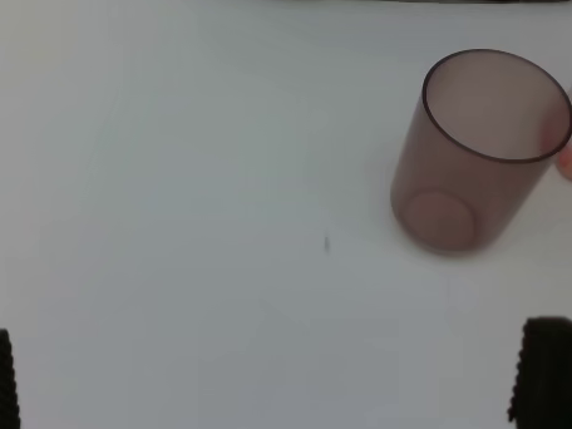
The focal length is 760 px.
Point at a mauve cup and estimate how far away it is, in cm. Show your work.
Position in the image: (493, 118)
Edge pixels: (406, 232), (530, 62)
Size in pixels = √((530 − 406)² + (232 − 62)²) = 210 px
Real size ≈ 11.5 cm
Depth = focal length × real size / size in pixels = 760 × 11.5 / 210 = 41.6 cm
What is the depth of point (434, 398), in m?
0.384
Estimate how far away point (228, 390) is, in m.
0.382
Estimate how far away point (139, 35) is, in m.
0.536
